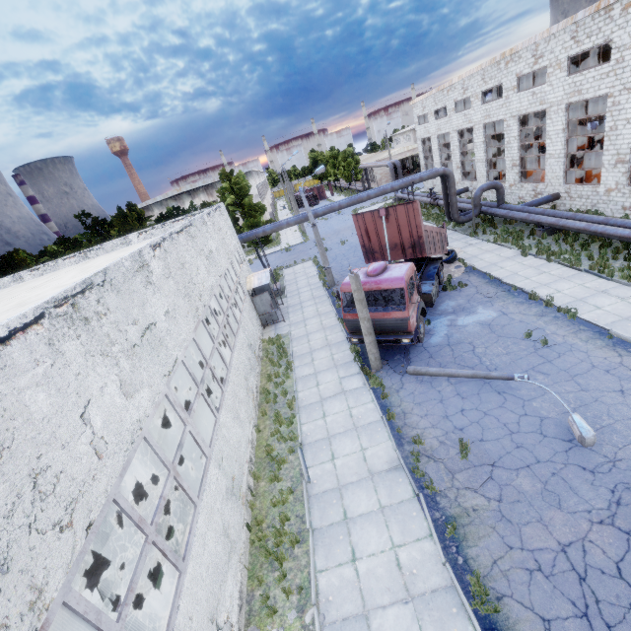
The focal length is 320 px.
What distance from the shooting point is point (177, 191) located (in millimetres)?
40719

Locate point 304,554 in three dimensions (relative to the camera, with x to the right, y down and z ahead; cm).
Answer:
(-29, 616, 813)

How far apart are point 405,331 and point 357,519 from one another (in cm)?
693

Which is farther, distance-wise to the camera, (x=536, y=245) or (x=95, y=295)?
(x=536, y=245)

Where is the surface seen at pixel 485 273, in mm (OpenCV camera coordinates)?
(9872, -2432, 18312)

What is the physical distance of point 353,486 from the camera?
30.7 feet

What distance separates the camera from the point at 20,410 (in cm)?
393

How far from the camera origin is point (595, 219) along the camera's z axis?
17.5m

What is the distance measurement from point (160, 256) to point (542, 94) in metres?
27.6

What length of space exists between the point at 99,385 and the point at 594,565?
10069 mm

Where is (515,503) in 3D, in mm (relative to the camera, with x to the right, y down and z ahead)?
(4880, 4590, 7711)

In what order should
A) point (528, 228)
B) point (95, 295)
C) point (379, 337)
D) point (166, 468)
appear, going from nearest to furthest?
point (95, 295) < point (166, 468) < point (379, 337) < point (528, 228)

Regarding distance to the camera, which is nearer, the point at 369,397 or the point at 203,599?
the point at 203,599

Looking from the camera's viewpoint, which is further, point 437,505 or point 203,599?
point 437,505

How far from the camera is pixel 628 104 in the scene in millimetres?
17156

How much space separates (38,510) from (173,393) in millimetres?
3826

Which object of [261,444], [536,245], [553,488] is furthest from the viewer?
[536,245]

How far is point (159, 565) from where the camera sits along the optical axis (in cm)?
893

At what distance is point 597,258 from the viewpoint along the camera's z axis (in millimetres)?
15367

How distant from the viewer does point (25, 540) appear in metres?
3.52

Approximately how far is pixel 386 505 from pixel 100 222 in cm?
2880

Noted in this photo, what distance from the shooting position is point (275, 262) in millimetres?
35531

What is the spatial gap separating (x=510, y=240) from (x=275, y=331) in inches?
662
